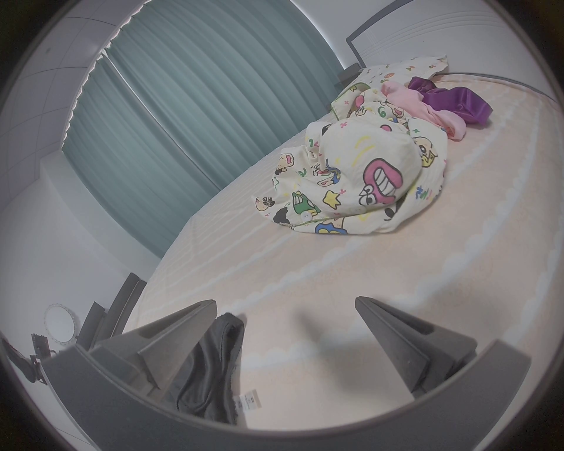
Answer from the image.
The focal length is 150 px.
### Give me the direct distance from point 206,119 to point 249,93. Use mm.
The distance is about 452 mm.

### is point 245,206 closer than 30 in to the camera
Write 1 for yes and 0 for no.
1

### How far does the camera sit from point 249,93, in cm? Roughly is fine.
Roughly 106 cm.

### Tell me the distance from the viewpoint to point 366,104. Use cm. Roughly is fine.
I'd estimate 19 cm.

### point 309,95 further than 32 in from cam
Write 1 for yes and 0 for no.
1

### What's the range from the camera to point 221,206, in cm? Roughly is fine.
Depth: 71 cm.

